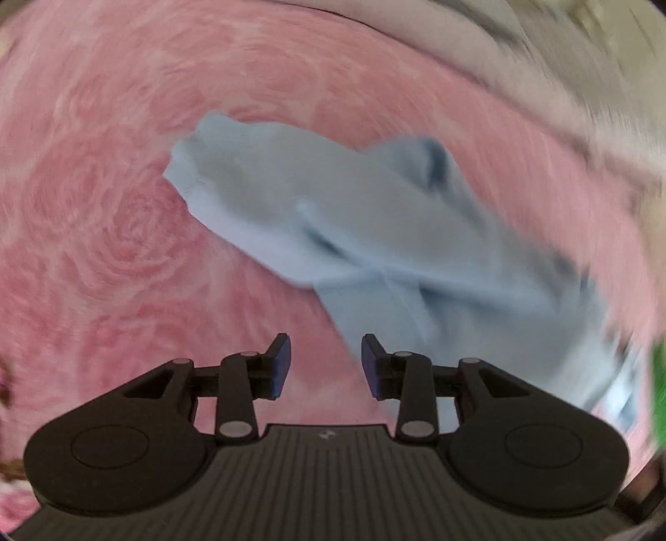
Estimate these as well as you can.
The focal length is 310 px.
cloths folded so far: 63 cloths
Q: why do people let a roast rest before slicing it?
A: resting helps the meat hold on to its juices when it's cut.
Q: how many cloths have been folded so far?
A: 63 cloths have been folded so far.
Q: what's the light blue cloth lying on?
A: the light blue cloth is lying on a pink patterned fabric.
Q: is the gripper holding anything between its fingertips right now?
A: no, the gap between the fingertips is empty.
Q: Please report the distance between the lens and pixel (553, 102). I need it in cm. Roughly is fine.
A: 43 cm
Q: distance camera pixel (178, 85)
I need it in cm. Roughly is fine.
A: 26 cm
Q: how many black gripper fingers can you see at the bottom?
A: two fingers
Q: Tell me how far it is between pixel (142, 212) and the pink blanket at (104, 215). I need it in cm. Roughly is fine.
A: 3 cm
